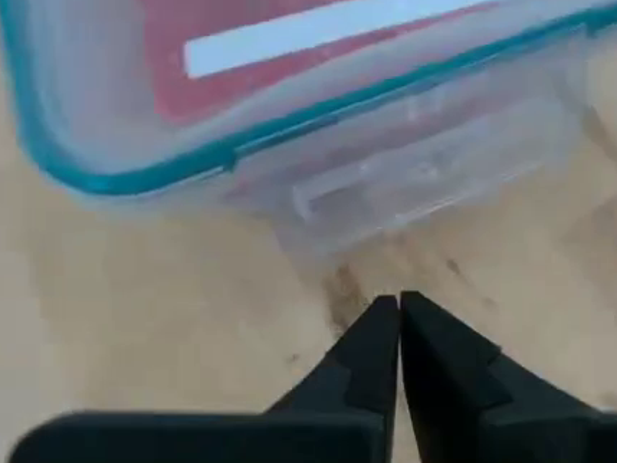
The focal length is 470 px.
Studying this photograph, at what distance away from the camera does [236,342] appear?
6.84 inches

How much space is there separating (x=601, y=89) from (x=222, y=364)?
7.54 inches

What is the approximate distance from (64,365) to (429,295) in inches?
5.37

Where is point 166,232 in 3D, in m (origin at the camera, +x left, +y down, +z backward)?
(0.055, 0.000, -0.192)

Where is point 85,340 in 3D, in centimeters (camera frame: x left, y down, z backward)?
(8.2, 4.0, -18.2)

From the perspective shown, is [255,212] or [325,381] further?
[255,212]

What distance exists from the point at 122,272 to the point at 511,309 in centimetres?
14.8

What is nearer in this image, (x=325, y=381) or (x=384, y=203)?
(x=325, y=381)

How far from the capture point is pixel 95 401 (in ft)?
0.570

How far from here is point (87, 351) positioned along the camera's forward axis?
7.10 inches

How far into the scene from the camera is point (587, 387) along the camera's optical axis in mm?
152

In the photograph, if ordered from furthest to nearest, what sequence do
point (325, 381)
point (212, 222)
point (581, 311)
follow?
point (212, 222) > point (581, 311) > point (325, 381)

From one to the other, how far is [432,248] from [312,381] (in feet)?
0.400

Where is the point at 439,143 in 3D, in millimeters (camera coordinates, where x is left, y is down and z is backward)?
(-55, -37, -192)

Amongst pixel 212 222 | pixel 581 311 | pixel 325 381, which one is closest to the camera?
pixel 325 381

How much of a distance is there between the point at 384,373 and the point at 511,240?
0.419 ft

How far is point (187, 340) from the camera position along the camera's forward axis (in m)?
0.176

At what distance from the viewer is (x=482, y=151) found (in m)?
0.187

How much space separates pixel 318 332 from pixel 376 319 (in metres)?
0.089

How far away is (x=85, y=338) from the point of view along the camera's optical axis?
182 mm

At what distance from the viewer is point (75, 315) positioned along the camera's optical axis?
185mm

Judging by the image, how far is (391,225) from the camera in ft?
0.593

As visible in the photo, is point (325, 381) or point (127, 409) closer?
point (325, 381)
